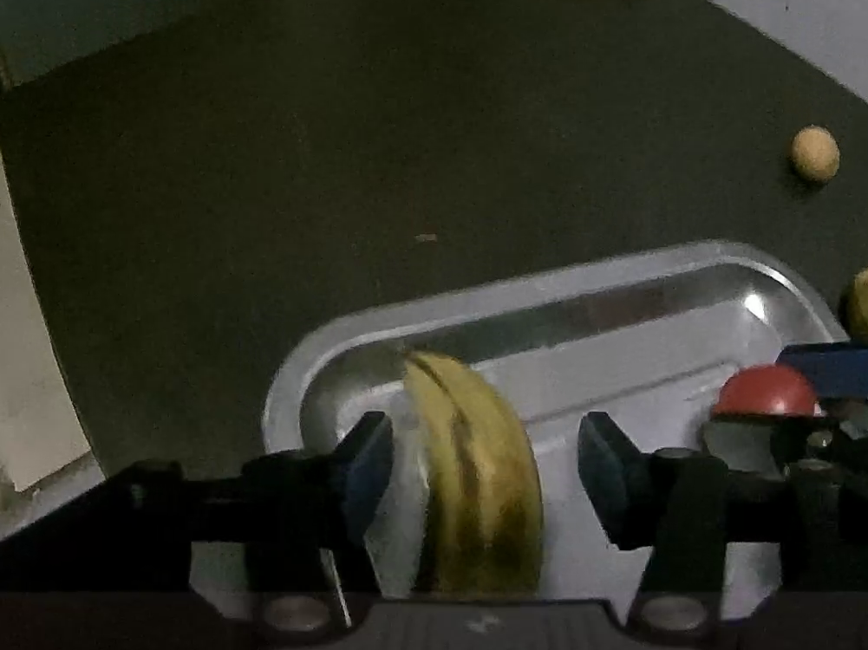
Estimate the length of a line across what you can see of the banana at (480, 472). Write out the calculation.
True size: about 2.8 cm
Endpoints: (428, 478), (536, 466)
Size in pixels = sqrt((536 - 428)^2 + (478 - 466)^2) = 109 px
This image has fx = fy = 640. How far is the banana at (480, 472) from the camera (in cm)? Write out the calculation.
Distance from the camera = focal length * true size / size in pixels = 640 * 2.8 / 109 = 16.4 cm
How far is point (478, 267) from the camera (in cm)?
23.9
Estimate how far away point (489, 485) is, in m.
0.153
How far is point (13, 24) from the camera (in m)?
0.699
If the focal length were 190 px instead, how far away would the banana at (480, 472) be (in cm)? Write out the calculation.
Distance from the camera = focal length * true size / size in pixels = 190 * 2.8 / 109 = 4.9 cm
